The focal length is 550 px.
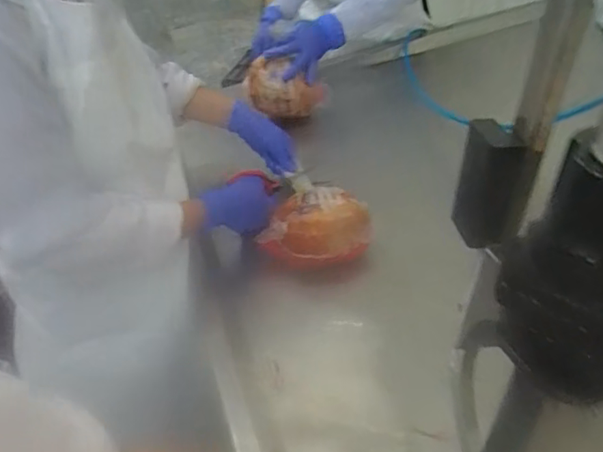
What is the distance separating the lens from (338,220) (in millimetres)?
757

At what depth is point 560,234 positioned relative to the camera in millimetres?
258

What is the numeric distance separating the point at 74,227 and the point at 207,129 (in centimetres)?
37.8

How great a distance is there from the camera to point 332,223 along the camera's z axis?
753mm

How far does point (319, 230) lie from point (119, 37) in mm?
381

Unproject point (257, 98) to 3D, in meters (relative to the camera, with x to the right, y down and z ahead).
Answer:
(-0.089, -0.254, 1.095)

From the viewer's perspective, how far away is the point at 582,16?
27.1 cm

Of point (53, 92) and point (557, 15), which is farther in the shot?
point (53, 92)

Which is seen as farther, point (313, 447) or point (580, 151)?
point (313, 447)

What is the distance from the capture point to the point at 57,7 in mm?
607

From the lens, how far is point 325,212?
2.518 feet

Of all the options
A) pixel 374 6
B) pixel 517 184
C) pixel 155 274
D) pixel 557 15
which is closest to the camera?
pixel 557 15

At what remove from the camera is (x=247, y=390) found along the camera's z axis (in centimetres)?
64.6

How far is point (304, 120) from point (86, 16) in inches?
22.41

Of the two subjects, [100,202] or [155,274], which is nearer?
[100,202]

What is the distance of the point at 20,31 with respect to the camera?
1.860 feet

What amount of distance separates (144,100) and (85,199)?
0.17m

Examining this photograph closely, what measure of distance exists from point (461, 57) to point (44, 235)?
0.94 metres

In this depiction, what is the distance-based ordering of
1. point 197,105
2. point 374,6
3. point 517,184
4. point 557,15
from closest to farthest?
1. point 557,15
2. point 517,184
3. point 197,105
4. point 374,6

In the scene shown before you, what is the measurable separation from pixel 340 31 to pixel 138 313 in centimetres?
68.0

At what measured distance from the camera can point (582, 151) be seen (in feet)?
0.76

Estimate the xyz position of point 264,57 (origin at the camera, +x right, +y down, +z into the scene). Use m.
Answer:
(-0.073, -0.332, 1.080)

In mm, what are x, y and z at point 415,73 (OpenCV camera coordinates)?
(259, -346, 1233)
